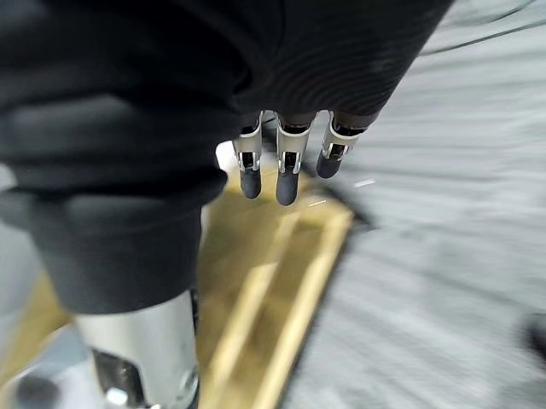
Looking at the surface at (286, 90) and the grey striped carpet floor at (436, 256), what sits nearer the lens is the surface at (286, 90).
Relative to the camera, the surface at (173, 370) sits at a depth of 6 cm.
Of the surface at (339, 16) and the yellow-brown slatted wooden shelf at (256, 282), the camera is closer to the surface at (339, 16).
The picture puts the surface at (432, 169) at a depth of 59 cm.
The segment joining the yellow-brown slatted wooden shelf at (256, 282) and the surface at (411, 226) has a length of 38 cm.
